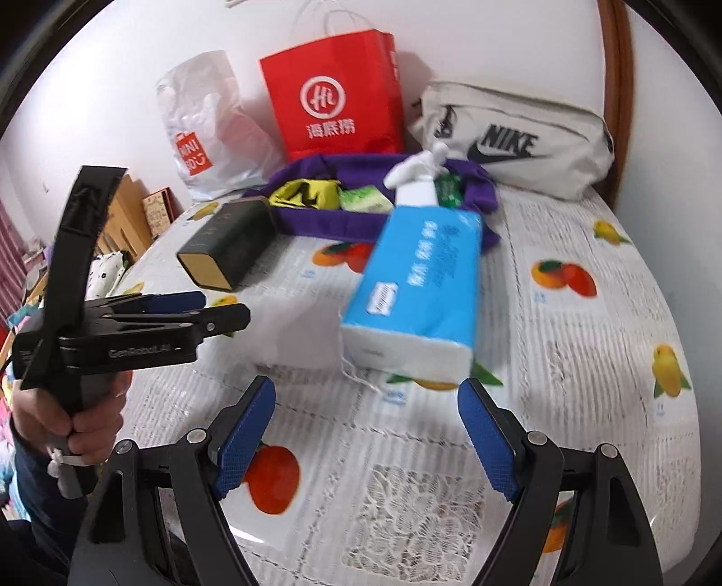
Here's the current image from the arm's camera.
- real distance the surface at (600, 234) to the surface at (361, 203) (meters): 0.350
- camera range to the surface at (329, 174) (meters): 0.476
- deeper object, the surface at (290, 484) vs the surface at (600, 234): surface at (600, 234)
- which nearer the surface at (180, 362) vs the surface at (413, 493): surface at (180, 362)
